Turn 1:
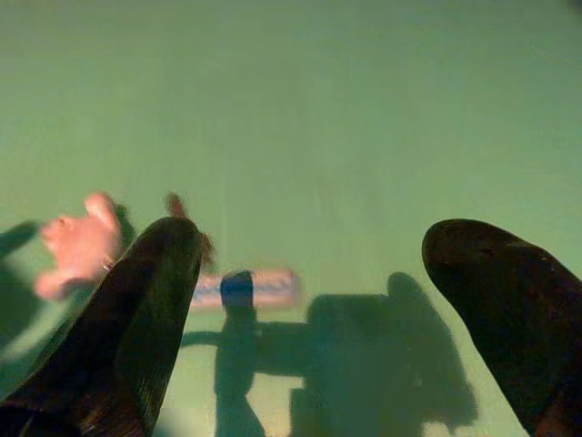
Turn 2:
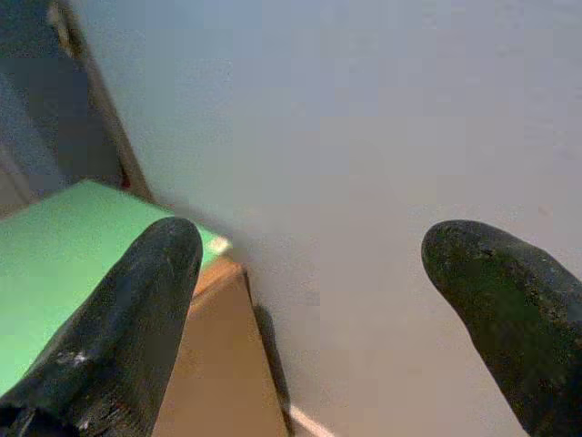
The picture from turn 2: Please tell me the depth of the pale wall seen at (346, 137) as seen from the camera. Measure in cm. 30.0 centimetres
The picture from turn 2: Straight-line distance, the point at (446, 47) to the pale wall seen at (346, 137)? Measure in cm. 10.4 centimetres
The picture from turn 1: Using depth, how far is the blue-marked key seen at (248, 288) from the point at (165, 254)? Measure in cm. 9.6 centimetres
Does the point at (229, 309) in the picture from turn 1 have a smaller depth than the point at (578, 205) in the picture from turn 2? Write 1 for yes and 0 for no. 1
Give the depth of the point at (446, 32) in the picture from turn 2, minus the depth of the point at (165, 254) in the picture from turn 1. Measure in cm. 12.9 centimetres
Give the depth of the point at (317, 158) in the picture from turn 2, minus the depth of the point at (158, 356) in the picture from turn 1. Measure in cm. 26.4 centimetres
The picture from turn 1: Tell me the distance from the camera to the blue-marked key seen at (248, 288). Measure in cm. 17.3 centimetres
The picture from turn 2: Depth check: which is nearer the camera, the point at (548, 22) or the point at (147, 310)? the point at (147, 310)
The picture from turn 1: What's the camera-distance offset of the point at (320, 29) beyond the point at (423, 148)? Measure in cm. 7.6 centimetres
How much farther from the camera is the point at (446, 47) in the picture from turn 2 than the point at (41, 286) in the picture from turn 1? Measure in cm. 5.4 centimetres
